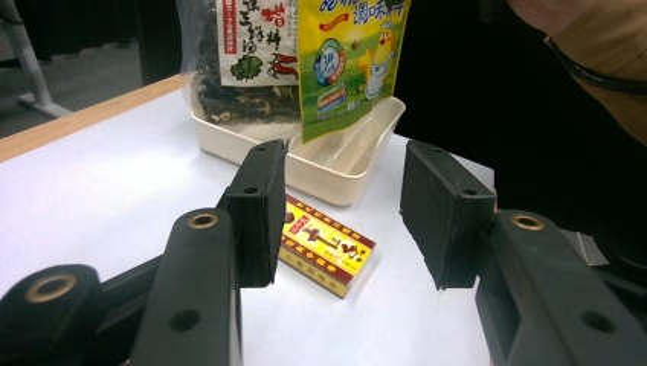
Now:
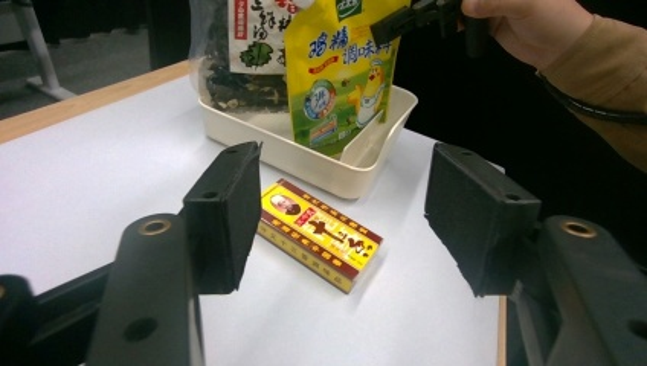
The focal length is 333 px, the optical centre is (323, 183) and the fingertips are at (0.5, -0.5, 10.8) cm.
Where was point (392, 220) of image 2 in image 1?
[384, 224]
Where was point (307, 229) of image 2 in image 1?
[301, 237]
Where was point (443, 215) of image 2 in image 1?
[414, 211]
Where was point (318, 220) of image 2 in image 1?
[311, 227]
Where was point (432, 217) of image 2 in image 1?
[405, 213]
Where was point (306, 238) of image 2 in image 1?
[301, 246]
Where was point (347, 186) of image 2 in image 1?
[339, 193]
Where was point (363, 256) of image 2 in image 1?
[357, 261]
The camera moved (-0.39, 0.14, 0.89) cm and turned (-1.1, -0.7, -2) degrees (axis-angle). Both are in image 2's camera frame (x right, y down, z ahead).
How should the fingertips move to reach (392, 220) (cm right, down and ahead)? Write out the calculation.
Same point in image 1: (384, 224)
Lens distortion: small
Without the rotation = (384, 224) rotated by (1.1, 0.7, 2) degrees = (387, 220)
Parallax in x = 387 - 392 = -5 px, too small to triangulate
Depth by eye ≈ 36.3 cm
Right of the camera = (x - centre x) * depth / focal length = (392 - 323) * 36.3 / 333 = 7.5 cm
Down from the camera = (y - centre y) * depth / focal length = (220 - 183) * 36.3 / 333 = 4.0 cm
Offset = (right, down, depth) - fingertips = (7.5, 4.0, 36.3) - (0.5, -0.5, 10.8) = (7.0, 4.5, 25.5) cm
Would the fingertips close on that exact spot? no
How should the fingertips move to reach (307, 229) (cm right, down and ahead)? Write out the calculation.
Same point in image 1: (301, 237)
Lens distortion: small
Without the rotation = (301, 237) rotated by (1.1, 0.7, 2) degrees = (303, 230)
Parallax in x = 303 - 307 = -4 px, too small to triangulate
Depth by eye ≈ 29.8 cm
Right of the camera = (x - centre x) * depth / focal length = (307 - 323) * 29.8 / 333 = -1.4 cm
Down from the camera = (y - centre y) * depth / focal length = (229 - 183) * 29.8 / 333 = 4.1 cm
Offset = (right, down, depth) - fingertips = (-1.4, 4.1, 29.8) - (0.5, -0.5, 10.8) = (-1.9, 4.6, 19.0) cm
Would the fingertips close on that exact spot? no
